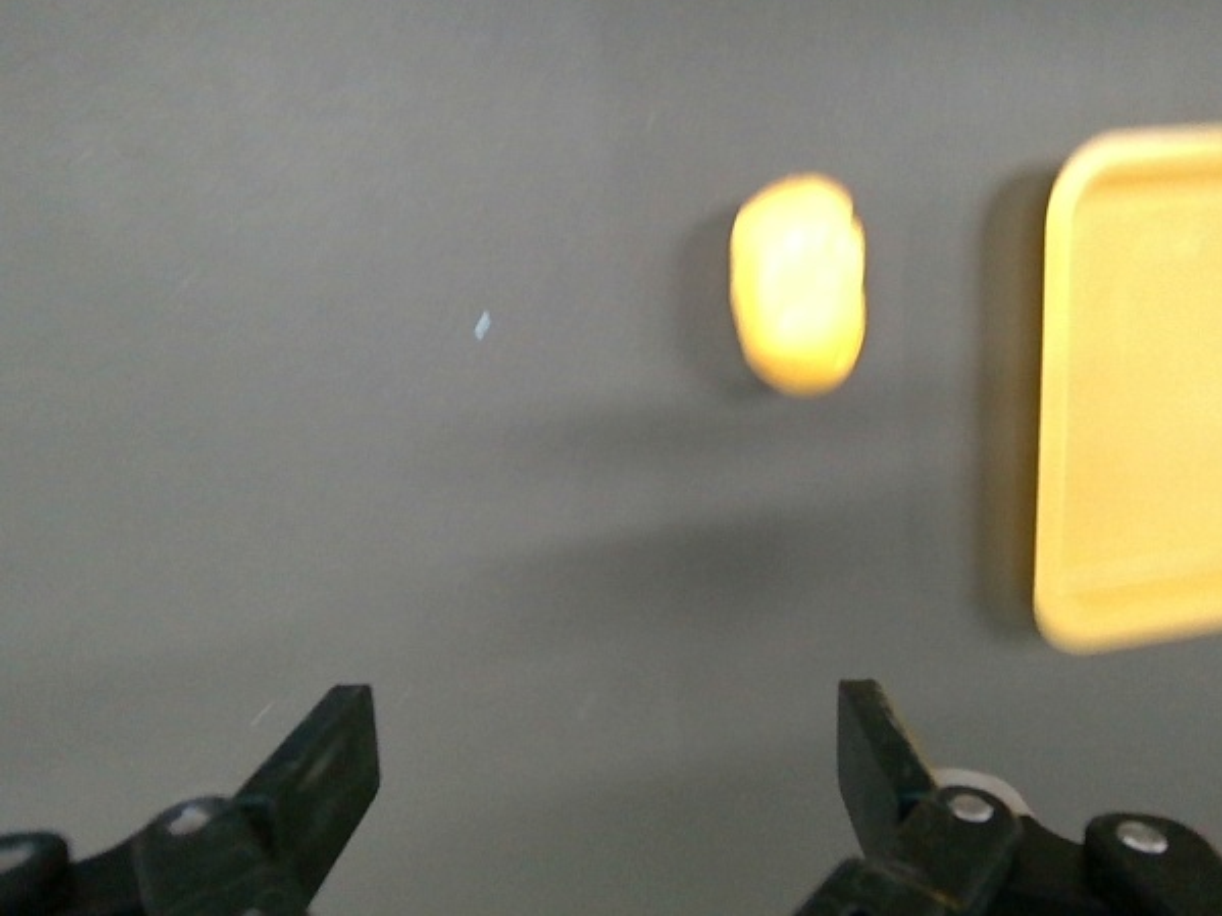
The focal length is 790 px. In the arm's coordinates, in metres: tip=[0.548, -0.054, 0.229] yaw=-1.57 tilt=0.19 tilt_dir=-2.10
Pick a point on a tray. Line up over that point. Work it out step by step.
Tray: at (1082, 409)
Going straight down, the gripper lands at: (560, 479)
Gap right in the image ≈ 0.281 m
Gap up in the image ≈ 0.023 m
Image right, in the arm's axes = (cos(yaw), sin(yaw)) = (cos(-1.57), sin(-1.57)) = (0.001, -1.000)
Image up, in the arm's axes = (-sin(yaw), cos(yaw)) = (1.000, 0.001)
Move = gap right × image right + gap up × image up = 0.281 × (0.001, -1.000) + 0.023 × (1.000, 0.001) = (0.023, -0.281) m
Goal = tip + move = (0.548, -0.054) + (0.023, -0.281) = (0.571, -0.335) m
Distance to move = √(0.023² + (-0.281)²) = 0.282 m
Already lined up (within 0.02 m)? 0.282 ≥ 0.02, so no
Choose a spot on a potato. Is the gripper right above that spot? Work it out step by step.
Potato: at (798, 284)
Going straight down, the gripper lands at: (560, 479)
Gap right in the image ≈ 0.105 m
Gap up in the image ≈ 0.092 m
Image right, in the arm's axes = (cos(yaw), sin(yaw)) = (cos(-1.57), sin(-1.57)) = (0.001, -1.000)
Image up, in the arm's axes = (-sin(yaw), cos(yaw)) = (1.000, 0.001)
Move = gap right × image right + gap up × image up = 0.105 × (0.001, -1.000) + 0.092 × (1.000, 0.001) = (0.092, -0.105) m
Goal = tip + move = (0.548, -0.054) + (0.092, -0.105) = (0.640, -0.159) m
Distance to move = √(0.092² + (-0.105)²) = 0.140 m
Lined up (within 0.02 m)? 0.140 ≥ 0.02, so no
